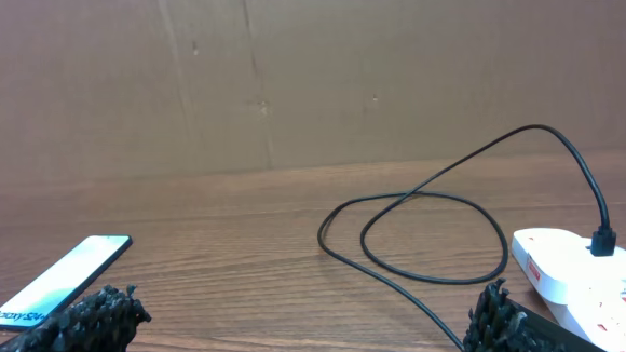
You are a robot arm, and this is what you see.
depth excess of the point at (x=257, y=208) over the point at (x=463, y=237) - 123 millimetres
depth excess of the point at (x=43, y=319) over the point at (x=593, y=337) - 104 millimetres
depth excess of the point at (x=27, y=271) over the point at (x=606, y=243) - 182 millimetres
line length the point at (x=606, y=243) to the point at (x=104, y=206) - 684 millimetres
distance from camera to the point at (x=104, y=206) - 608 millimetres
